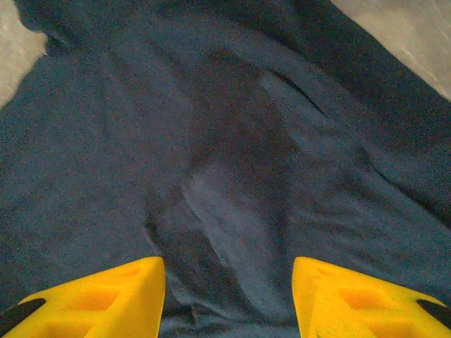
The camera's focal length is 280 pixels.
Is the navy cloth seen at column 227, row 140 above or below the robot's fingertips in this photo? Above
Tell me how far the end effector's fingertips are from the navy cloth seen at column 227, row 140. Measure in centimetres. About 11.9 centimetres
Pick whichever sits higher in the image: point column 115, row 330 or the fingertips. The fingertips
